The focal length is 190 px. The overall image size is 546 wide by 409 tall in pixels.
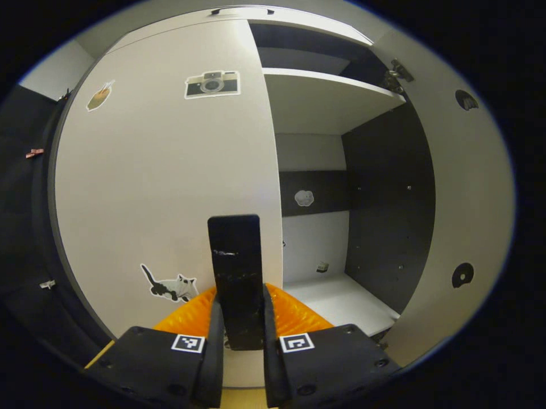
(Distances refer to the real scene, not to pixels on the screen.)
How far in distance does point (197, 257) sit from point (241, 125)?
130mm

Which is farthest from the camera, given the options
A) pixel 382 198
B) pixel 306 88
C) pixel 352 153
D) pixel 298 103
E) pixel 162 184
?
pixel 352 153

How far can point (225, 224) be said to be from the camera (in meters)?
0.099

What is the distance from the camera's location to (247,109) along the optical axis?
135 millimetres

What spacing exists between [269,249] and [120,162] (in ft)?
0.522

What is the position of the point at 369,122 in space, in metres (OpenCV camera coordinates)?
(0.221, -0.198, 0.321)

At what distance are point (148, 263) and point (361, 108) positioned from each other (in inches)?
15.94

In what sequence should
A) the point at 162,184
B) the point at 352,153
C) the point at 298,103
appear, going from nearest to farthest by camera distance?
1. the point at 162,184
2. the point at 298,103
3. the point at 352,153

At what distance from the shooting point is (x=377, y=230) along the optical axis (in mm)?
363

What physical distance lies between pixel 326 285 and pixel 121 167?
50.5cm

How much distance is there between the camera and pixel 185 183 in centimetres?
13.0

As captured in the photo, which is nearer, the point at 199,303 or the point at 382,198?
the point at 199,303

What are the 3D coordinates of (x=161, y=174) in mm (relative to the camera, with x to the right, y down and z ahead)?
(-88, -29, 125)

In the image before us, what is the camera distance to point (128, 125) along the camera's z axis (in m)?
0.113

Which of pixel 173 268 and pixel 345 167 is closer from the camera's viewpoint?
pixel 173 268

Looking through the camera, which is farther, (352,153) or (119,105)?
(352,153)

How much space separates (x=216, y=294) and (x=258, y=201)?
0.084 metres

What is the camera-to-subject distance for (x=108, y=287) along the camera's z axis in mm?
116

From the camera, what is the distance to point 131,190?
0.393ft

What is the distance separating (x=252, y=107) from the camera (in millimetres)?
136

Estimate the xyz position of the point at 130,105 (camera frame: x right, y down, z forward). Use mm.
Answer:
(-132, -114, 110)

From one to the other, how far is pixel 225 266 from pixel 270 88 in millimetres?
250

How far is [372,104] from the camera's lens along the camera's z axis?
0.786ft
